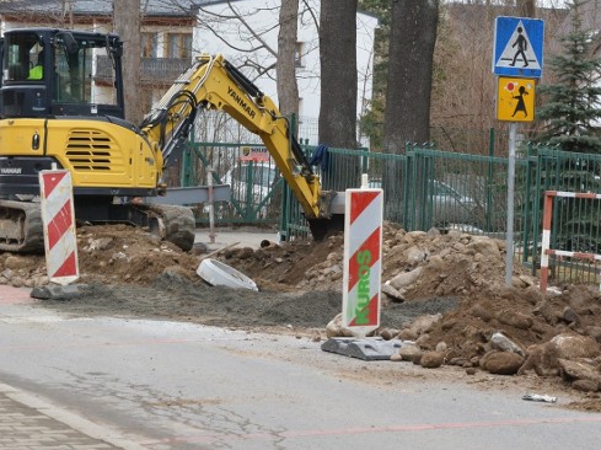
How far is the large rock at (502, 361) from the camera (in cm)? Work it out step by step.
Endpoints: (480, 361), (523, 364)
Physical size ≈ 35.2 cm
Apparent size = √((523 − 480)² + (364 − 361)²) = 43 px
Focal length ≈ 1320 px
Distance = focal length × physical size ÷ apparent size = 1320 × 35.2 ÷ 43 = 1080.6 cm
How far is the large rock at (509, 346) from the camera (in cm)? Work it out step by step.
Endpoints: (491, 335), (522, 357)
Physical size ≈ 32.8 cm
Apparent size = √((522 − 491)² + (357 − 335)²) = 38 px
Distance = focal length × physical size ÷ apparent size = 1320 × 32.8 ÷ 38 = 1139.4 cm
